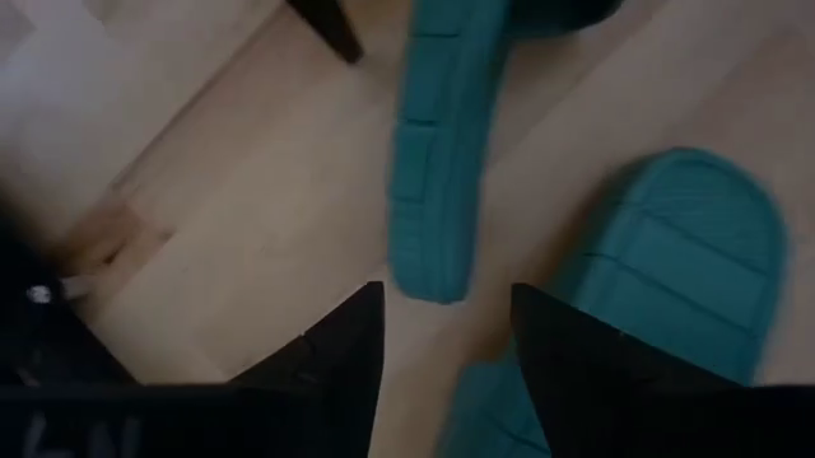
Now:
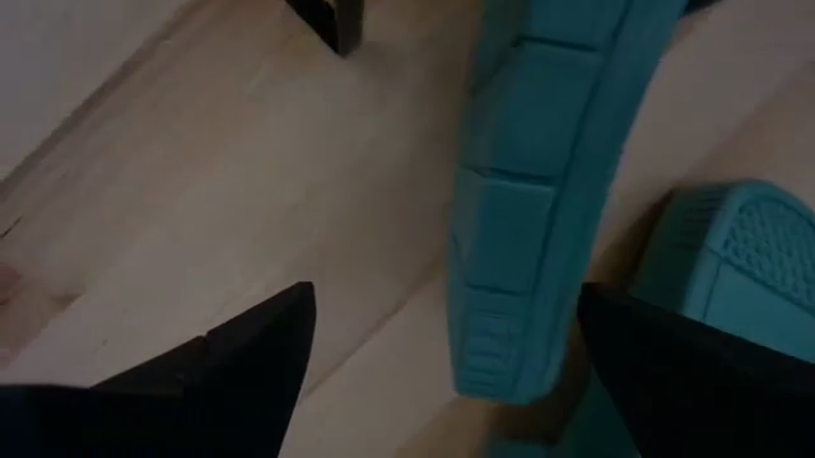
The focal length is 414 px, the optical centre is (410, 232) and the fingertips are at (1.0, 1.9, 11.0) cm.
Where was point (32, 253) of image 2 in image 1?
[147, 207]
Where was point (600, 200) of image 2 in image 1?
[480, 141]
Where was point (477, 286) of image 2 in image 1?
[398, 198]
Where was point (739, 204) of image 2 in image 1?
[662, 167]
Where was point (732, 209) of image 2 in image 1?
[654, 172]
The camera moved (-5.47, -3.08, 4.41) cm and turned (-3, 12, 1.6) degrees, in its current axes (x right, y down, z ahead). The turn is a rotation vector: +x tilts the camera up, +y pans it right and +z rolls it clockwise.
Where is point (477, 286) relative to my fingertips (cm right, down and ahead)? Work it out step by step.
Same point in image 1: (398, 198)
Lens distortion: small
Without the rotation = (398, 198) rotated by (3, -12, -1.6) degrees = (308, 176)
Disparity in x = 308 - 477 = -169 px
Pixels from centre = 308 - 410 = -102 px
Depth = (focal length * move right - pixels from centre * move ahead) / disparity = (414 * (-5.47) - (-102) * 4.41) / (-169) = (-2264.58 - (-449.82)) / (-169) = -1814.76 / (-169) = 10.7 cm
Right of the camera = (x - centre x) * depth / focal length = (477 - 410) * 10.7 / 414 = 1.7 cm
Down from the camera = (y - centre y) * depth / focal length = (286 - 232) * 10.7 / 414 = 1.4 cm
Offset = (right, down, depth) - fingertips = (1.7, 1.4, 10.7) - (1.0, 1.9, 11.0) = (0.7, -0.5, -0.3) cm
If I closed now, would that point be between the fingertips? yes
